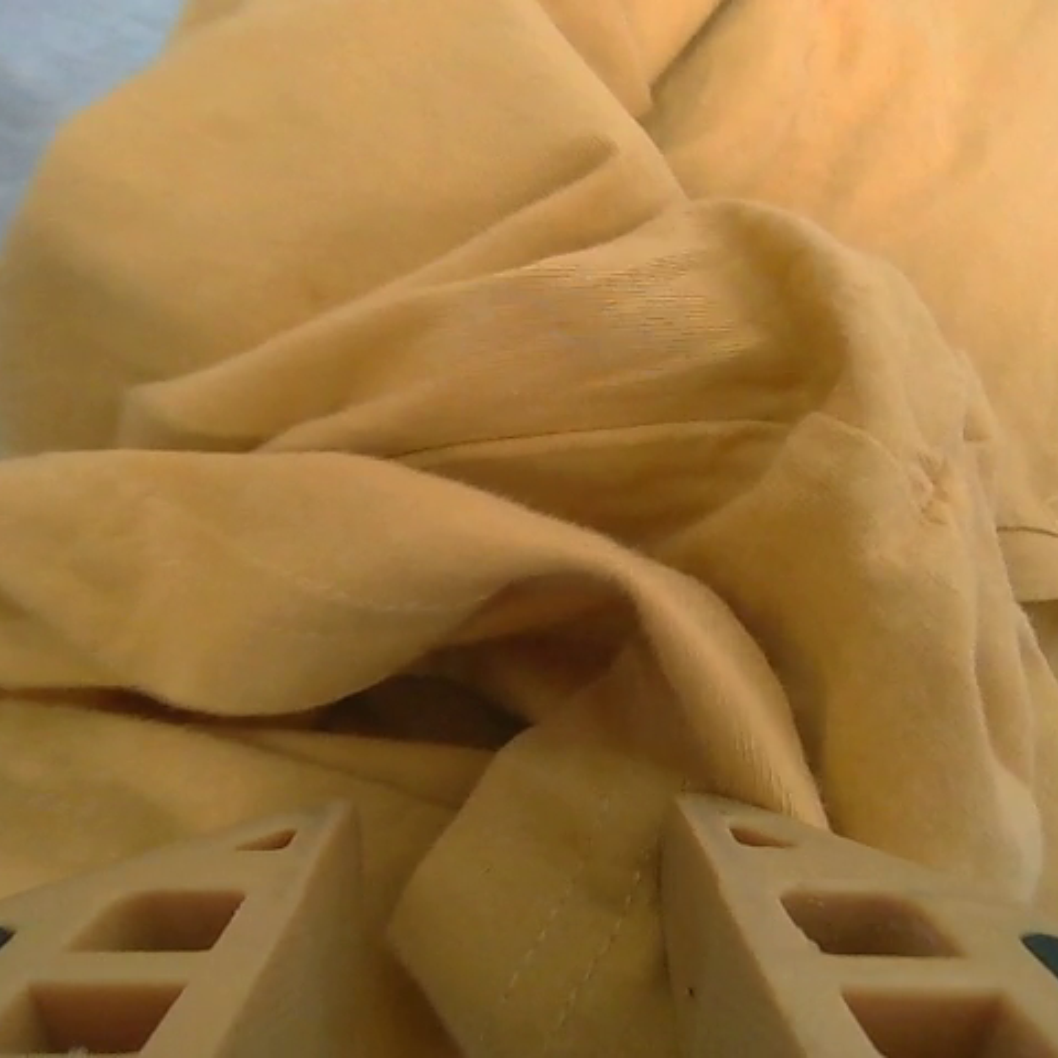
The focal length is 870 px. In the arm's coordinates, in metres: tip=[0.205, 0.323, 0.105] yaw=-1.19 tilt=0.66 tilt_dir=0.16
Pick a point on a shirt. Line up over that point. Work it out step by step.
Shirt: pixel (470, 331)
Where the gripper would land: (514, 836)
Error right in the image ≈ -0.004 m
Error up in the image ≈ 0.060 m
Image right, in the arm's axes = (cos(yaw), sin(yaw)) = (cos(-1.19), sin(-1.19)) = (0.372, -0.928)
Image up, in the arm's axes = (-sin(yaw), cos(yaw)) = (0.928, 0.372)
Move = error right × image right + error up × image up = -0.004 × (0.372, -0.928) + 0.060 × (0.928, 0.372) = (0.054, 0.026) m
Goal = tip + move = (0.205, 0.323) + (0.054, 0.026) = (0.259, 0.349) m
Length of the move = √(0.054² + 0.026²) = 0.060 m
Lined up before the move (within 0.02 m)? 0.060 ≥ 0.02, so no
